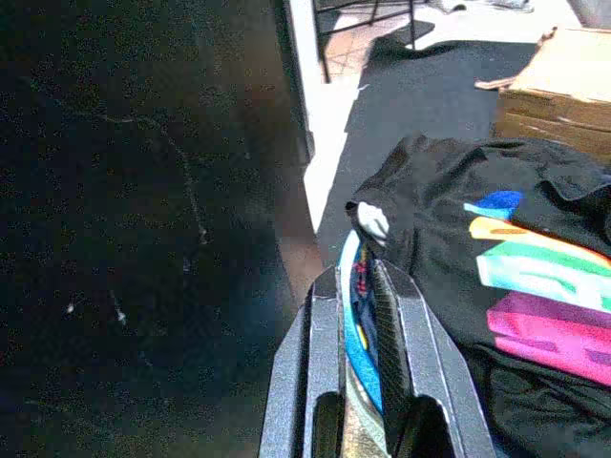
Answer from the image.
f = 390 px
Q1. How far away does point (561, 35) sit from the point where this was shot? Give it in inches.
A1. Roughly 44 inches from the viewpoint.

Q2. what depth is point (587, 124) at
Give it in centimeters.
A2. Roughly 97 centimeters.

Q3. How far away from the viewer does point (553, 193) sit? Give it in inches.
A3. The camera is 11 inches from point (553, 193).

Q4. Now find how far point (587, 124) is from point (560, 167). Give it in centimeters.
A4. ~79 centimeters

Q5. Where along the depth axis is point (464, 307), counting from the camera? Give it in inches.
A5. Roughly 10 inches.

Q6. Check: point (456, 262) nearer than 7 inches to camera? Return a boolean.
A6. false

